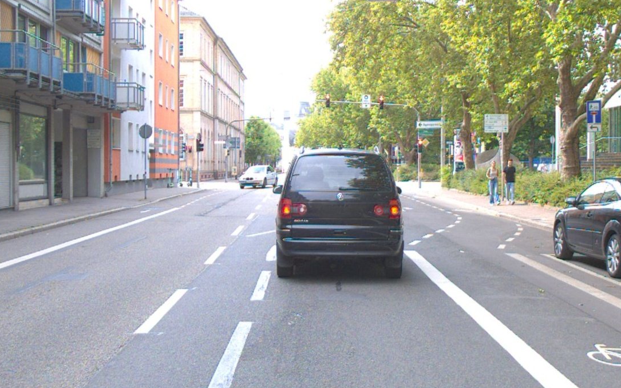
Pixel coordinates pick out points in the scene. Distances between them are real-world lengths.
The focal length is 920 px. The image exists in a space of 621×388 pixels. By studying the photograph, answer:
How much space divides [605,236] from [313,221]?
4.99 meters

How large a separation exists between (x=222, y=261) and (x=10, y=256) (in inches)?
164

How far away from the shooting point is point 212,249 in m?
17.0

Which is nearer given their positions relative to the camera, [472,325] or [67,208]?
[472,325]

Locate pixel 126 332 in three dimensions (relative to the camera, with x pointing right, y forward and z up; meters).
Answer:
(-1.67, 8.49, -1.20)

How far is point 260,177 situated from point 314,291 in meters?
49.8

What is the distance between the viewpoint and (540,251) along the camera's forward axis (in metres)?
17.3

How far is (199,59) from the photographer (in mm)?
79834

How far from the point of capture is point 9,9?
28136 millimetres

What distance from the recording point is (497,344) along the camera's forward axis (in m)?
8.02

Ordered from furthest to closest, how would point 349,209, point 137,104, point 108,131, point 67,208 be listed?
point 137,104
point 108,131
point 67,208
point 349,209

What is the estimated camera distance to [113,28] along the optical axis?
136 feet

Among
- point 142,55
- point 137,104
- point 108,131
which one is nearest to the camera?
point 108,131

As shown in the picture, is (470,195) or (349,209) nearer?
(349,209)

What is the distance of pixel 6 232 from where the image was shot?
21.3 meters

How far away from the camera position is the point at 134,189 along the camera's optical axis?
4796 cm

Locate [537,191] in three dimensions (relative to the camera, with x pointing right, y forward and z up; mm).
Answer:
(8194, 33190, 84)

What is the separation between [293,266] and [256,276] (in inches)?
28.3

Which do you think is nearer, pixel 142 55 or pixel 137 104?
pixel 137 104

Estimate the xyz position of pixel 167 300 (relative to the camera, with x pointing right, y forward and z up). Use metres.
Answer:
(-1.62, 10.56, -1.14)

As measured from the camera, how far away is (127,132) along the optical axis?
149 ft

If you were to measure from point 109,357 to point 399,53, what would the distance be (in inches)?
2076

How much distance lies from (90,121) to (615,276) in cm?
3086
